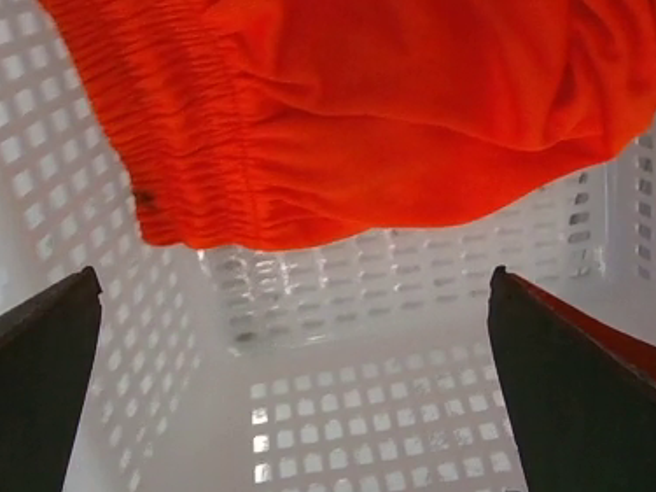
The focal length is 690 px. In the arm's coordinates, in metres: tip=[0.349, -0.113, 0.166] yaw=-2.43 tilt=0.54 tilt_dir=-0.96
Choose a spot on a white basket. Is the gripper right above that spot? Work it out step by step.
White basket: at (256, 468)
Going straight down, the gripper lands at: (278, 171)
Offset right in the picture ≈ -0.010 m
Offset up in the picture ≈ -0.123 m
Picture right, in the arm's axes = (cos(yaw), sin(yaw)) = (cos(-2.43), sin(-2.43)) = (-0.757, -0.653)
Picture up, in the arm's axes = (-sin(yaw), cos(yaw)) = (0.653, -0.757)
Move = offset right · picture right + offset up · picture up = -0.010 · (-0.757, -0.653) + (-0.123) · (0.653, -0.757) = (-0.073, 0.100) m
Target = tip + move = (0.349, -0.113) + (-0.073, 0.100) = (0.276, -0.013) m
Distance to move = √((-0.073)² + 0.100²) = 0.124 m
Lined up (within 0.02 m)? 0.124 ≥ 0.02, so no
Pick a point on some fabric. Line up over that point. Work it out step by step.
Fabric: at (352, 0)
Going straight down, the gripper lands at: (278, 171)
Offset right in the picture ≈ 0.023 m
Offset up in the picture ≈ 0.057 m
Picture right, in the arm's axes = (cos(yaw), sin(yaw)) = (cos(-2.43), sin(-2.43)) = (-0.757, -0.653)
Picture up, in the arm's axes = (-sin(yaw), cos(yaw)) = (0.653, -0.757)
Move = offset right · picture right + offset up · picture up = 0.023 · (-0.757, -0.653) + 0.057 · (0.653, -0.757) = (0.020, -0.058) m
Target = tip + move = (0.349, -0.113) + (0.020, -0.058) = (0.369, -0.171) m
Distance to move = √(0.020² + (-0.058)²) = 0.061 m
Lined up already (within 0.02 m)? 0.061 ≥ 0.02, so no
